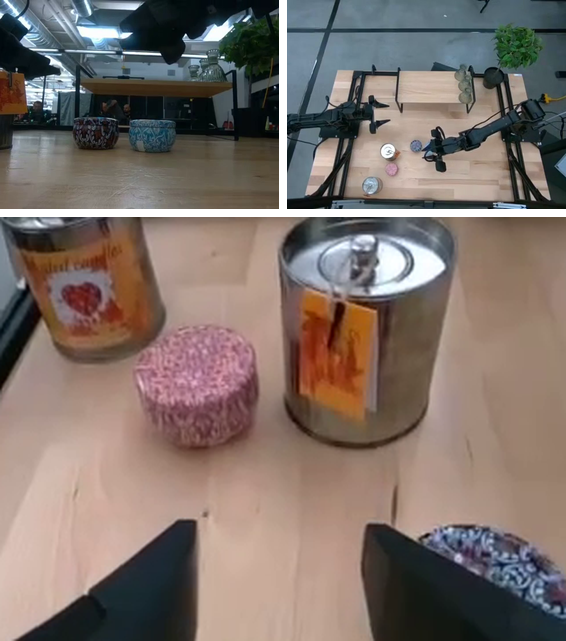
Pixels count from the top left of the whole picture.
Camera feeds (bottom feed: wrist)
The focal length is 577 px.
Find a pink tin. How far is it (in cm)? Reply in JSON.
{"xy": [197, 387], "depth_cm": 27.6}
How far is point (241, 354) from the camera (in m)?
0.29
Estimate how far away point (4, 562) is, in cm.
27.1
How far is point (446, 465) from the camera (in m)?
0.28
